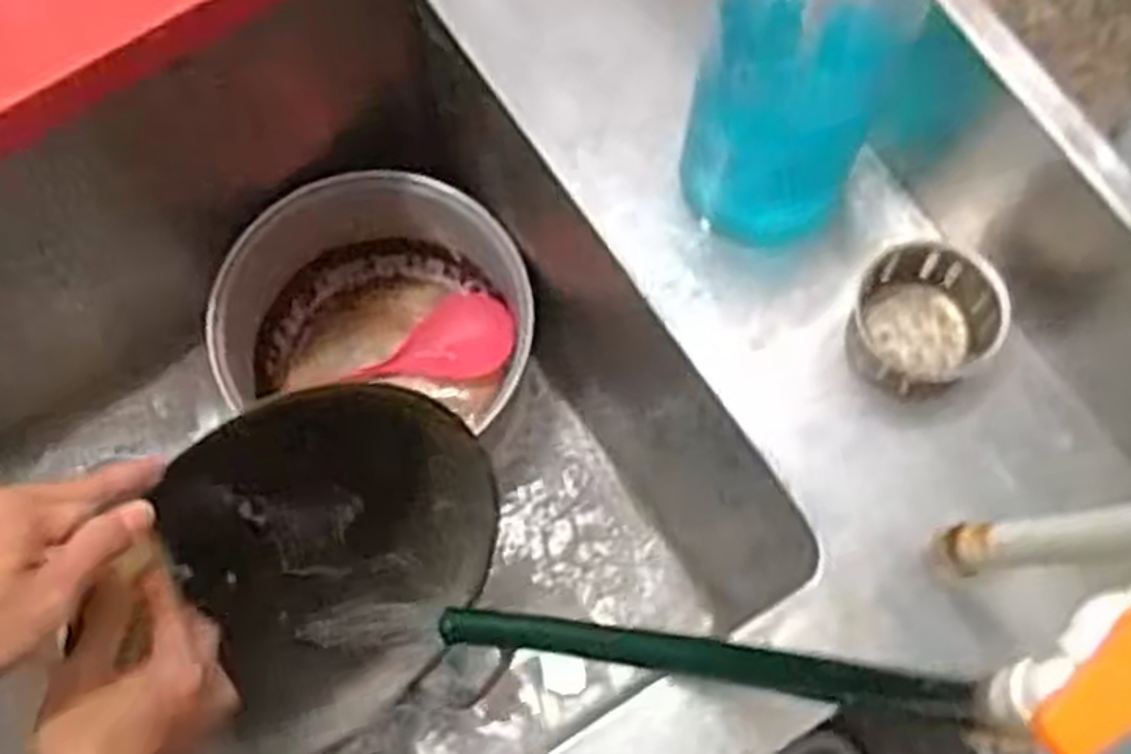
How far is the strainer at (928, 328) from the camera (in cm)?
53.9
